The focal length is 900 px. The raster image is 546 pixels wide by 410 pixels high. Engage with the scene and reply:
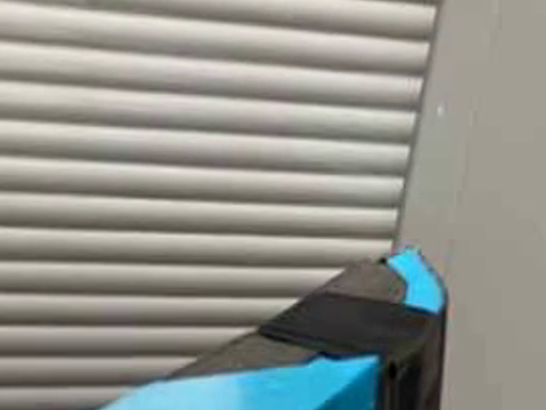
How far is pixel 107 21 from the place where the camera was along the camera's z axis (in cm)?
16.5

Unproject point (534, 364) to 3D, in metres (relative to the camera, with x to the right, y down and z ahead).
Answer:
(0.062, 0.038, 0.215)

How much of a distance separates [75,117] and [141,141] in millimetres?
13

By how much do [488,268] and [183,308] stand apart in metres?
0.07

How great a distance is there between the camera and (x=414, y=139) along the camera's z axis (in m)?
0.19

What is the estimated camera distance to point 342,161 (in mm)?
185

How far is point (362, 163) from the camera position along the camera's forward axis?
187 mm

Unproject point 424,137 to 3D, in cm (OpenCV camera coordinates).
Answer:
(3.2, -1.4, 18.7)

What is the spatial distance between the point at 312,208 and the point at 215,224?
20 millimetres

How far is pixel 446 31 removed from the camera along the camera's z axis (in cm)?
17.8

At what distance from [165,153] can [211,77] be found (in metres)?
0.02

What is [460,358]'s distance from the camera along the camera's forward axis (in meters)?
0.21

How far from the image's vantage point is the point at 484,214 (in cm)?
19.7

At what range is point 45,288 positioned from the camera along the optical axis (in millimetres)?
183

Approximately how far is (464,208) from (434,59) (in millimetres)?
35

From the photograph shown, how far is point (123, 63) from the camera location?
168mm

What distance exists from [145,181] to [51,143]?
0.064ft

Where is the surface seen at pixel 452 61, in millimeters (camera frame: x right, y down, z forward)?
(36, -29, 181)
